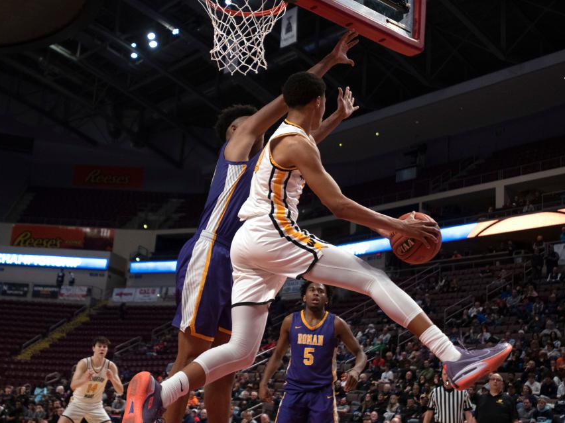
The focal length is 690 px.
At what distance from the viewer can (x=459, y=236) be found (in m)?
25.5

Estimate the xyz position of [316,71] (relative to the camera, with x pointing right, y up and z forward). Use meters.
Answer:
(0.24, 0.97, 4.76)

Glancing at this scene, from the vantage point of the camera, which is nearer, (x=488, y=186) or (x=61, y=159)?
(x=488, y=186)

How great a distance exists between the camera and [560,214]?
2275cm

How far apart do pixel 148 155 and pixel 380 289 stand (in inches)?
1403

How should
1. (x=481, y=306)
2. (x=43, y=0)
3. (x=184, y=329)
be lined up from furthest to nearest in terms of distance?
(x=481, y=306), (x=43, y=0), (x=184, y=329)

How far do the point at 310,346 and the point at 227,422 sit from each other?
65.1 inches

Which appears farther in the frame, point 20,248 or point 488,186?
point 20,248

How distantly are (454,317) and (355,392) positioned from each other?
5.19 metres

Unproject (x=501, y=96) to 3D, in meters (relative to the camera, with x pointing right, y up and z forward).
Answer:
(8.26, 4.36, 25.99)

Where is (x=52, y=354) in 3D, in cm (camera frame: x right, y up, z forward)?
(-938, -583, 2817)

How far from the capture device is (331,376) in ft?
19.6

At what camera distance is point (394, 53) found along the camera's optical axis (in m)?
25.4

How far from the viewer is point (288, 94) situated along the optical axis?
4238 millimetres

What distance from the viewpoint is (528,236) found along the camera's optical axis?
1001 inches

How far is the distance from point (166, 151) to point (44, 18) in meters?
22.9

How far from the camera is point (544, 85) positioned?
25039mm

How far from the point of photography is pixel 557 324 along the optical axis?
15.9m

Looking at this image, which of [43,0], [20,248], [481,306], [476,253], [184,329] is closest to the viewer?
[184,329]

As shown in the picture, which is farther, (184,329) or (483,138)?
(483,138)

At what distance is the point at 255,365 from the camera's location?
18.9m

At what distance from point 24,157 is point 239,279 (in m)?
36.7

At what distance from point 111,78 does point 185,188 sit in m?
10.0
